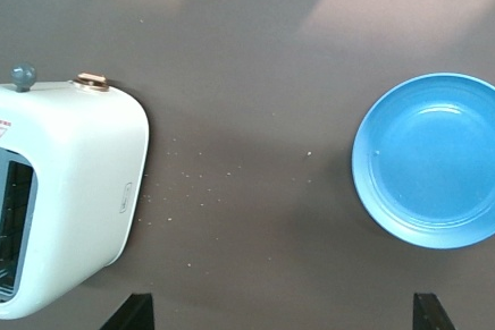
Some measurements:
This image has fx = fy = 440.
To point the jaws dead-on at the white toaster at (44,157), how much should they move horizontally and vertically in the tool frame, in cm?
left 22.8, up 2.4
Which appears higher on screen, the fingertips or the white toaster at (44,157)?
the white toaster at (44,157)
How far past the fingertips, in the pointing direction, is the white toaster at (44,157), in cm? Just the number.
22.6
